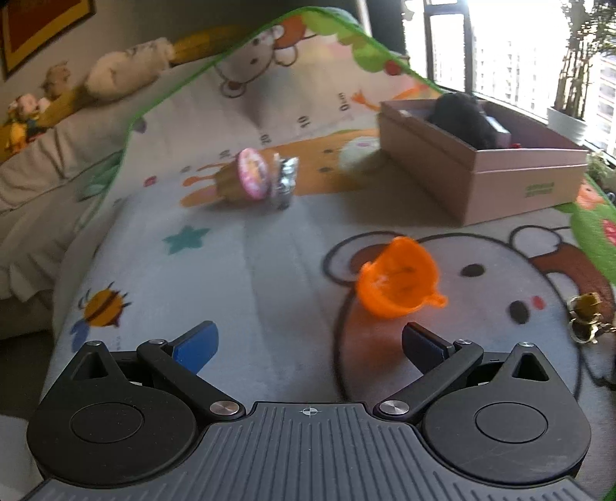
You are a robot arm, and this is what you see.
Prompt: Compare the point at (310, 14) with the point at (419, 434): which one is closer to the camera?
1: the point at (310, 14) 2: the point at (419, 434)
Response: 2

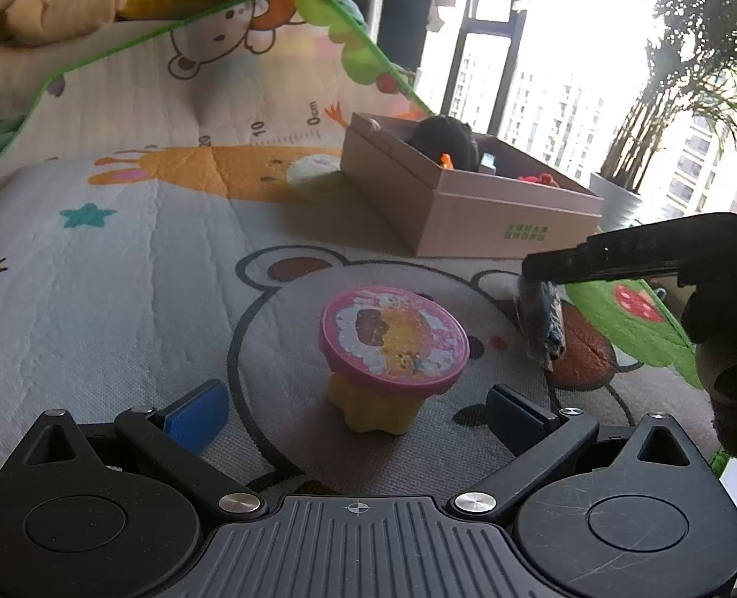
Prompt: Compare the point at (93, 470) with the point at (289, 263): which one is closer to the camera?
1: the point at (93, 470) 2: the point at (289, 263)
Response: 1

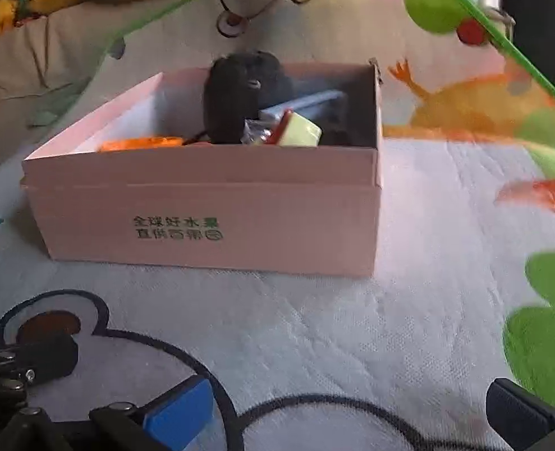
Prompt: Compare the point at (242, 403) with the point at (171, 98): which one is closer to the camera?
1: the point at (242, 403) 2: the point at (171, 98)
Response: 1

